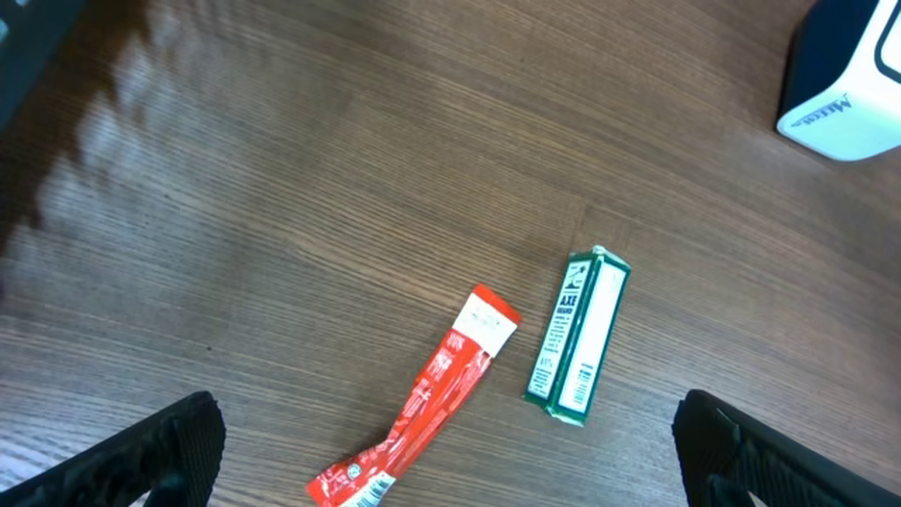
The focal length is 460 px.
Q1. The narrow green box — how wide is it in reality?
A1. Approximately 3.5 cm

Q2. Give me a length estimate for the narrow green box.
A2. Approximately 9.8 cm

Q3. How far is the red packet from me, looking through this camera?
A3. Approximately 23.8 cm

